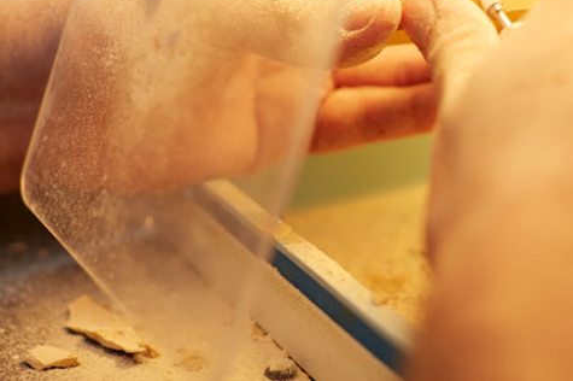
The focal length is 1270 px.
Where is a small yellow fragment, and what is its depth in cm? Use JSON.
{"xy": [50, 358], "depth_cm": 39.6}
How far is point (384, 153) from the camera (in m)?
0.56
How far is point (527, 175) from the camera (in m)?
0.29
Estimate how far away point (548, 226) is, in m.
0.28
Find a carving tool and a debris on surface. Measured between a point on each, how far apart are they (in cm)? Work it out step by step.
Carving tool: at (492, 6), depth ≈ 38.8 cm
Debris on surface: at (105, 328), depth ≈ 41.6 cm
Gap in the image plane ≈ 16.2 cm
Depth gap = 41.6 − 38.8 = 2.8 cm
Total distance = √(gap in the image plane² + depth gap²) = √(16.2² + 2.8²) = 16.4 cm
